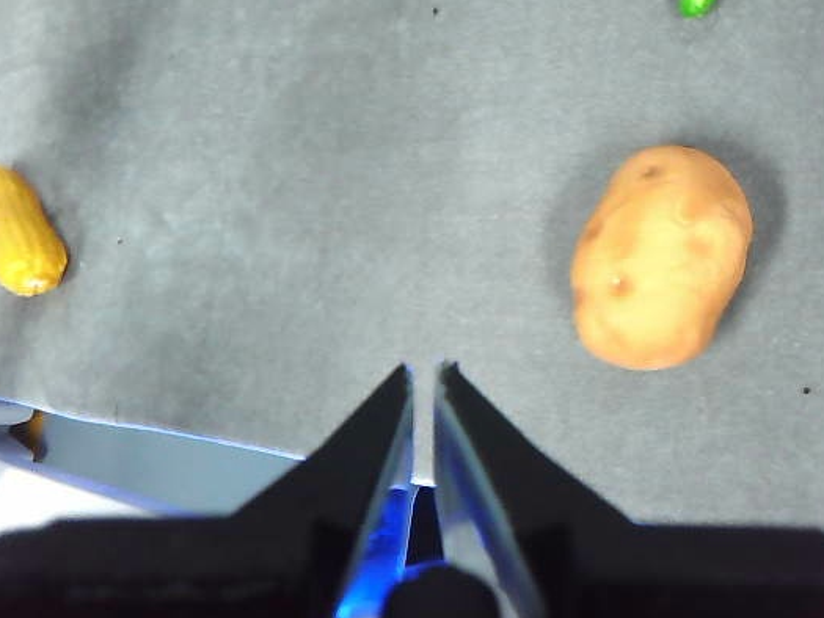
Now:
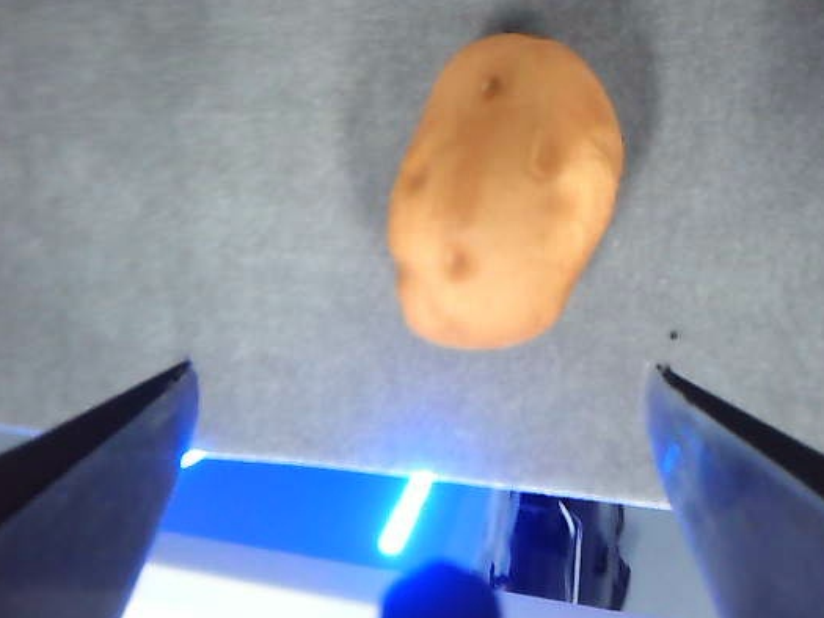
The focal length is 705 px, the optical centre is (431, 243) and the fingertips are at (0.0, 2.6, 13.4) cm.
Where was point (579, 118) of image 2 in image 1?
[715, 191]
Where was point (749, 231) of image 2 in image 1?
out of view
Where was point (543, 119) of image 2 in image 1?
[686, 188]
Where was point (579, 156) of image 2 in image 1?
[714, 213]
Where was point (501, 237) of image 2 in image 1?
[653, 266]
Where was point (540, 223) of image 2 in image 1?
[683, 257]
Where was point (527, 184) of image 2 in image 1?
[673, 228]
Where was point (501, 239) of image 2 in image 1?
[653, 267]
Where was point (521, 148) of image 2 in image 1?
[669, 204]
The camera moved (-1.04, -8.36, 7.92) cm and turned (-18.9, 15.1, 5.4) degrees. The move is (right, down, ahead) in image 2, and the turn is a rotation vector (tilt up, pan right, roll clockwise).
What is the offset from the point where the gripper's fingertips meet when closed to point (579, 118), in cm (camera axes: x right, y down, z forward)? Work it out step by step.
In image 1: (715, 191)
Lens distortion: small
Without the rotation = (715, 191) rotated by (18.9, -15.1, -5.4) degrees = (512, -66)
Disparity in y = -66 - 118 = -184 px
Pixels from centre = -66 - 243 = -309 px
Depth = (focal length × move down - pixels from centre × move ahead) / disparity = (705 × (-8.36) - (-309) × 7.92) / (-184) = (-5893.8 - (-2447.28)) / (-184) = -3446.52 / (-184) = 18.7 cm
Right of the camera = (x - centre x) × depth / focal length = (579 - 431) × 18.7 / 705 = 3.9 cm
Down from the camera = (y - centre y) × depth / focal length = (118 - 243) × 18.7 / 705 = -3.3 cm
Offset = (right, down, depth) - fingertips = (3.9, -3.3, 18.7) - (0.0, 2.6, 13.4) = (3.9, -5.9, 5.3) cm
Would the fingertips close on that exact spot? no
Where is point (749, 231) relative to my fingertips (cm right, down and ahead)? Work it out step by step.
In image 1: out of view, so can't triangulate
Estimated depth ≈ 22.7 cm
Right of the camera = (x - centre x) × depth / focal length = (749 - 431) × 22.7 / 705 = 10.2 cm
Down from the camera = (y - centre y) × depth / focal length = (231 - 243) × 22.7 / 705 = -0.4 cm
Offset = (right, down, depth) - fingertips = (10.2, -0.4, 22.7) - (0.0, 2.6, 13.4) = (10.2, -3.0, 9.3) cm
Would the fingertips close on that exact spot? no
